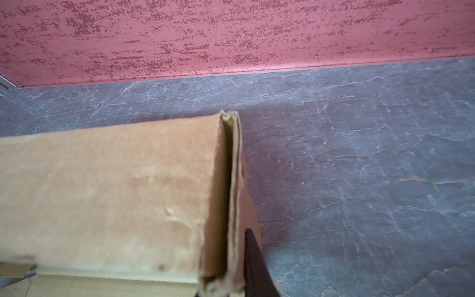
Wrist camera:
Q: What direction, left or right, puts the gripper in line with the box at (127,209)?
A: left
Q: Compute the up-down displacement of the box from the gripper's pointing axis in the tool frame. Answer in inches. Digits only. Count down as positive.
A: -1.2
